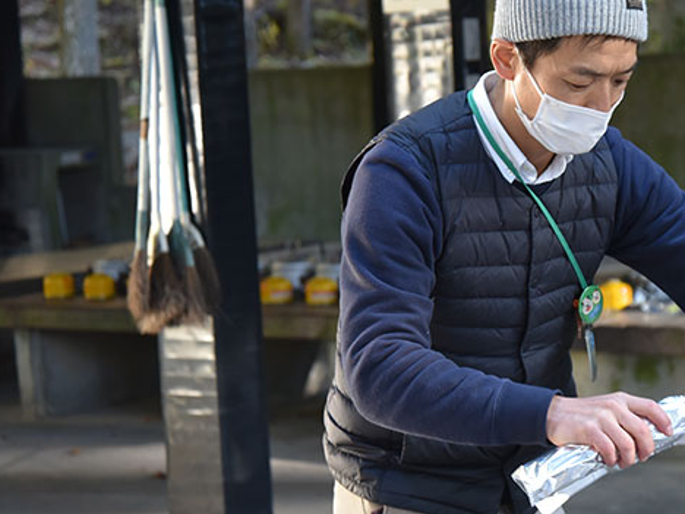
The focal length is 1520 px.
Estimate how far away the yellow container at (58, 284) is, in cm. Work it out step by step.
Edge pixels: (41, 285), (75, 285)
Actual span ≈ 20.0 cm
Apparent span = 75 − 41 = 34 px
Depth = focal length × actual span ÷ apparent span = 1520 × 20.0 ÷ 34 = 894.1 cm
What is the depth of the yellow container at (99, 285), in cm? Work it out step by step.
Edge pixels: (82, 288), (116, 288)
Actual span ≈ 19.7 cm
Apparent span = 116 − 82 = 34 px
Depth = focal length × actual span ÷ apparent span = 1520 × 19.7 ÷ 34 = 880.7 cm
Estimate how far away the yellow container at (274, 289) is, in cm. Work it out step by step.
Edge pixels: (259, 289), (294, 289)
Actual span ≈ 19.3 cm
Apparent span = 294 − 259 = 35 px
Depth = focal length × actual span ÷ apparent span = 1520 × 19.3 ÷ 35 = 838.2 cm
